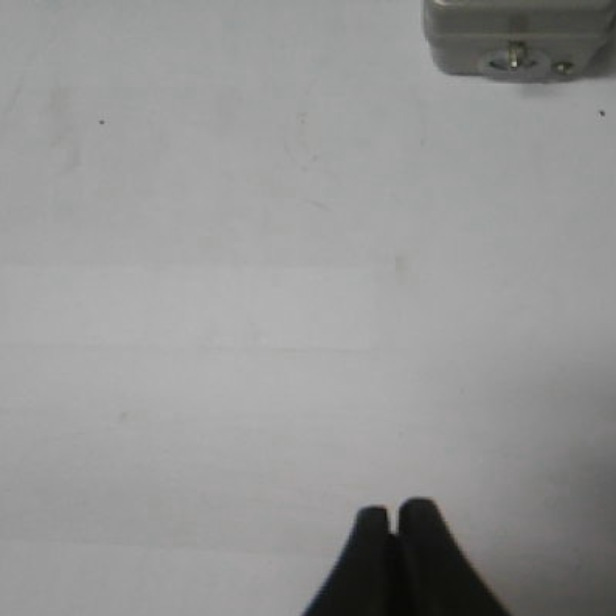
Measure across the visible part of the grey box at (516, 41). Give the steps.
Actual span ≈ 5.8 cm
Endpoints: (429, 41), (605, 41)
Span in the image = 605 − 429 = 176 px
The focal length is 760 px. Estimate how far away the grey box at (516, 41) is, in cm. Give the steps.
Distance = focal length × actual span ÷ span in the image = 760 × 5.8 ÷ 176 = 25.0 cm
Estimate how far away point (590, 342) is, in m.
0.278
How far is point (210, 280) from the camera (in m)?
0.289
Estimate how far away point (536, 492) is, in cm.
27.7
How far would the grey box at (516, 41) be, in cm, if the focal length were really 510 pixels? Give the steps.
Distance = focal length × actual span ÷ span in the image = 510 × 5.8 ÷ 176 = 16.8 cm
